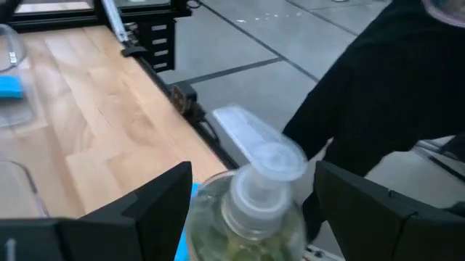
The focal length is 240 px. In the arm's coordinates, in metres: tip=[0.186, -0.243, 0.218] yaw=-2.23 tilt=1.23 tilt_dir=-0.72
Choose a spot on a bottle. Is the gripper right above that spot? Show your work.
Bottle: at (244, 221)
Going straight down, the gripper lands: below the image
Offset right in the image ≈ -0.005 m
Offset up in the image ≈ -0.021 m (measured in the arm's xy plane; from this camera angle, the point appears above the landing spot)
Image right, in the arm's axes = (cos(yaw), sin(yaw)) = (cos(-2.23), sin(-2.23)) = (-0.612, -0.790)
Image up, in the arm's axes = (-sin(yaw), cos(yaw)) = (0.790, -0.612)
Move = offset right * image right + offset up * image up = -0.005 * (-0.612, -0.790) + (-0.021) * (0.790, -0.612) = (-0.014, 0.017) m
New position = tip + move = (0.186, -0.243) + (-0.014, 0.017) = (0.172, -0.226) m
Length of the move = sqrt((-0.014)^2 + 0.017^2) = 0.022 m
Lined up (within 0.02 m)? 0.022 >= 0.02, so no
